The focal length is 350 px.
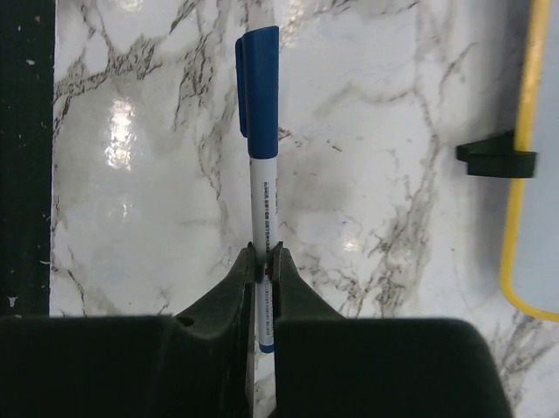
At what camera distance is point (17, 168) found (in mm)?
166

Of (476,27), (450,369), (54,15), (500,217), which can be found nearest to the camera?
(450,369)

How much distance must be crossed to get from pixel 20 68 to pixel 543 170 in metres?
0.255

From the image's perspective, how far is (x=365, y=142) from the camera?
0.189m

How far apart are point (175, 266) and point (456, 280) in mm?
185

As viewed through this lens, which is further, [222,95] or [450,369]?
[222,95]

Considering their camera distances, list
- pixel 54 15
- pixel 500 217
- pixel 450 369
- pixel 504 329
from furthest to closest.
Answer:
1. pixel 504 329
2. pixel 500 217
3. pixel 54 15
4. pixel 450 369

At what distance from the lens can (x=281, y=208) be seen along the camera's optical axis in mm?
194

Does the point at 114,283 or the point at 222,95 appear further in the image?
the point at 114,283

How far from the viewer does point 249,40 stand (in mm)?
105

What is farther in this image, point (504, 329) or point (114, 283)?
point (504, 329)

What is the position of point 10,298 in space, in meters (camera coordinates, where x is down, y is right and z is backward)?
(0.049, -0.147, -0.187)

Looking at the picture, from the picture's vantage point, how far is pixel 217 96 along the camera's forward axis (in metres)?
0.169

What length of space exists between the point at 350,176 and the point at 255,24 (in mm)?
92

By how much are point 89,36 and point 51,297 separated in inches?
5.46

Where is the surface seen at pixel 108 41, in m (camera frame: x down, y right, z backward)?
(-0.075, -0.077, -0.154)

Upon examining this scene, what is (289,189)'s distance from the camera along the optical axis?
191mm

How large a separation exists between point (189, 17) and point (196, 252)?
0.119m

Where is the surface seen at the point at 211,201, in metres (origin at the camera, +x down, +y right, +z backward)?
(-0.004, -0.036, -0.187)

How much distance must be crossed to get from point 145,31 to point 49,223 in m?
0.109

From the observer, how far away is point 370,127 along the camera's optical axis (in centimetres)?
18.7

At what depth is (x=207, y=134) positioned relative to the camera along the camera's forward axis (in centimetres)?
17.4

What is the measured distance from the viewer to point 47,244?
7.15 inches
